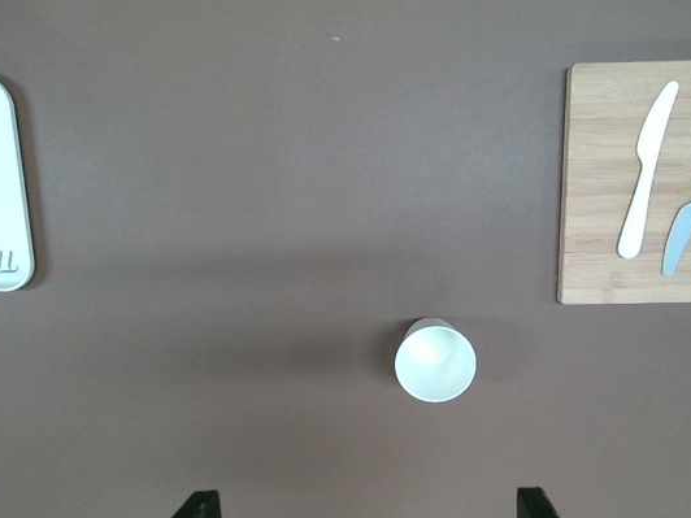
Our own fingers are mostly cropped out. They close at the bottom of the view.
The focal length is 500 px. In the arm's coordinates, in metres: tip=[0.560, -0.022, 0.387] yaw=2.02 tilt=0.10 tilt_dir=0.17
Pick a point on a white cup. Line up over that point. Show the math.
White cup: at (434, 357)
Going straight down, the gripper lands at: (397, 293)
Gap right in the picture ~ 0.039 m
Gap up in the picture ~ -0.070 m
Picture right, in the arm's axes = (cos(yaw), sin(yaw)) = (cos(2.02), sin(2.02)) = (-0.434, 0.901)
Picture up, in the arm's axes = (-sin(yaw), cos(yaw)) = (-0.901, -0.434)
Move = gap right * picture right + gap up * picture up = 0.039 * (-0.434, 0.901) + (-0.070) * (-0.901, -0.434) = (0.046, 0.066) m
New position = tip + move = (0.560, -0.022) + (0.046, 0.066) = (0.606, 0.044) m
Distance to move = sqrt(0.046**2 + 0.066**2) = 0.080 m
Lined up before the move (within 0.02 m)? 0.080 >= 0.02, so no
